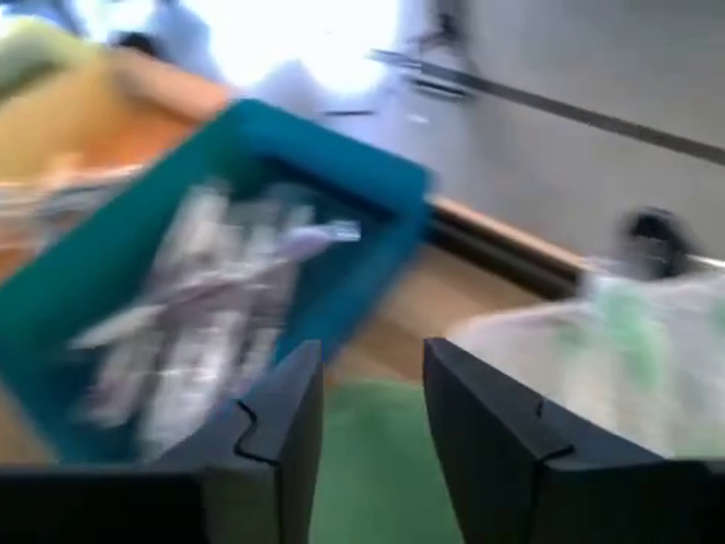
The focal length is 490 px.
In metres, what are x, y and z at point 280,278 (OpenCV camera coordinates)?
(-0.057, 0.005, 0.333)

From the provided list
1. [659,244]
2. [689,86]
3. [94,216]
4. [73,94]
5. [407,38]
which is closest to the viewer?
[659,244]

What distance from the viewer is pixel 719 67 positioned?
1.795 m

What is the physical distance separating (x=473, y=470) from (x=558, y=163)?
5.432 ft

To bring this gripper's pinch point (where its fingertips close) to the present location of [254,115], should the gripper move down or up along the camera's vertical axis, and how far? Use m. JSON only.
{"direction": "up", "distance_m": 0.141}

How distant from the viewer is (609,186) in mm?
1503

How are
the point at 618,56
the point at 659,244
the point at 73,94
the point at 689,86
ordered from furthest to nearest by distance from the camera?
the point at 618,56
the point at 689,86
the point at 73,94
the point at 659,244

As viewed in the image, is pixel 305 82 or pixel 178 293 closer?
pixel 178 293

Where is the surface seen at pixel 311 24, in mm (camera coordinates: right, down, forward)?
(-238, -1147, 2254)

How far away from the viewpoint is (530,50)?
1.963 meters

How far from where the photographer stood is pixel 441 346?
99 mm

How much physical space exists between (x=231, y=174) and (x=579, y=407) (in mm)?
305

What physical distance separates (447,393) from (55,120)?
1.627 ft

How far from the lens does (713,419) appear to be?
189mm

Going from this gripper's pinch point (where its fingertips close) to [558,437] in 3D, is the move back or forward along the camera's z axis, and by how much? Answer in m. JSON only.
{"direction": "back", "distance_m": 0.046}

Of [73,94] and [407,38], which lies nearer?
[73,94]

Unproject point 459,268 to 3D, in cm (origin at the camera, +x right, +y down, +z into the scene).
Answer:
(6.6, -0.3, 33.8)

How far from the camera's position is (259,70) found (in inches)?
82.06

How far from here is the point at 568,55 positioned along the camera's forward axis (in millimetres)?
1928

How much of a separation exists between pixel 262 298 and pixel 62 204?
0.650 feet

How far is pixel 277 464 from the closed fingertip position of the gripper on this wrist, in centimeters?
5.5

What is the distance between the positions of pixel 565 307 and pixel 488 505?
0.531 feet

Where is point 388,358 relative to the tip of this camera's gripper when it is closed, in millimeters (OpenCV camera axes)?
(12, 35, 196)

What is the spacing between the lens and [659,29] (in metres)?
1.967

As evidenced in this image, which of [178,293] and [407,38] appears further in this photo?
[407,38]

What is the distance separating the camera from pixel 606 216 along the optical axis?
56.47 inches

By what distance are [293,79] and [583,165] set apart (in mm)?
1170
